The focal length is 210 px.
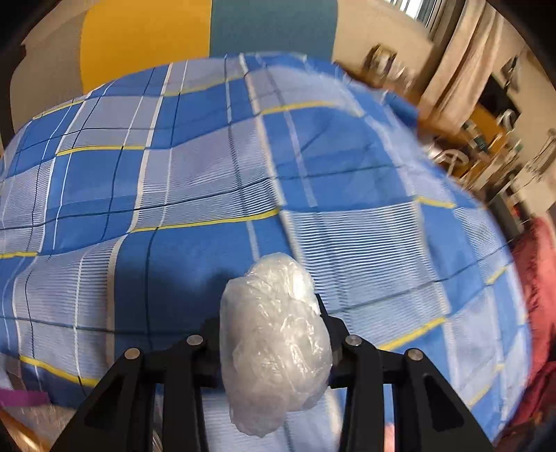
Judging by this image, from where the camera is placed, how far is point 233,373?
68 millimetres

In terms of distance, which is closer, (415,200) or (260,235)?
(260,235)

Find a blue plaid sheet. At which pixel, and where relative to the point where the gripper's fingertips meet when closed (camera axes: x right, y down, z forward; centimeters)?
(194, 173), offset (-10.3, -12.6, 12.8)

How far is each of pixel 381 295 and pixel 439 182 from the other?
0.879 feet

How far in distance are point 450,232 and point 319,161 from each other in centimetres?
23.4

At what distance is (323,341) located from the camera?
0.077 metres

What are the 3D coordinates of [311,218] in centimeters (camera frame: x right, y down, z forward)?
(4.0, -2.5, 22.1)

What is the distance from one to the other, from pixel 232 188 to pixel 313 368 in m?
0.219

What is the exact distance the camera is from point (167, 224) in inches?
8.16

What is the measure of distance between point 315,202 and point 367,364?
0.642ft

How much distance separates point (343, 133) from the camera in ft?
0.819

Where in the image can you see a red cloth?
(535,278)

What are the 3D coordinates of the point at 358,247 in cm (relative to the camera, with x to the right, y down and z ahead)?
(9.0, 0.5, 21.3)

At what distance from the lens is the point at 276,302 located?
86mm

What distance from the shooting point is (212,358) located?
0.245ft

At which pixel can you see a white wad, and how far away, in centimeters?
[276,344], 7.1 centimeters

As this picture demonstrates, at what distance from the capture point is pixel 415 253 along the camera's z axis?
0.221 m

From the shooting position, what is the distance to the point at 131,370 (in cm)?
5.6

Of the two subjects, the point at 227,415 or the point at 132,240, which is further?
the point at 132,240

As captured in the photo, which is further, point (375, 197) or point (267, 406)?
point (375, 197)
